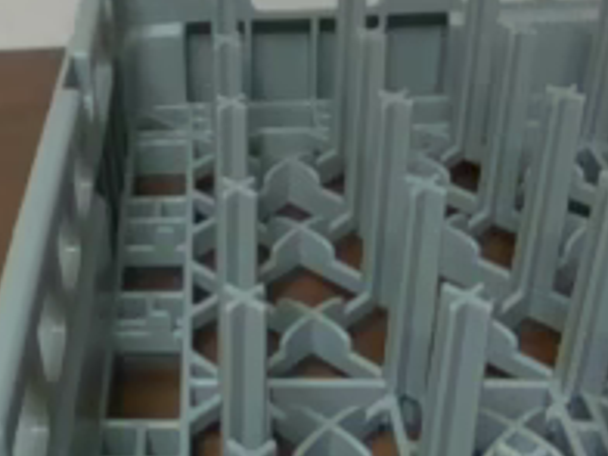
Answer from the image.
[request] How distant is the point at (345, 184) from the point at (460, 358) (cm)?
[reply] Best guess: 17.4 cm.
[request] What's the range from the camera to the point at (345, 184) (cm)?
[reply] Close to 42.5 cm.
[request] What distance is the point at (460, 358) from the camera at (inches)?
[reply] I'd say 10.2 in.
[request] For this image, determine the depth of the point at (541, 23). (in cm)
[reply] 49.1 cm from the camera.
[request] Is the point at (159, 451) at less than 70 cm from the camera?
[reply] Yep
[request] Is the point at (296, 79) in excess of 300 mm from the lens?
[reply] Yep
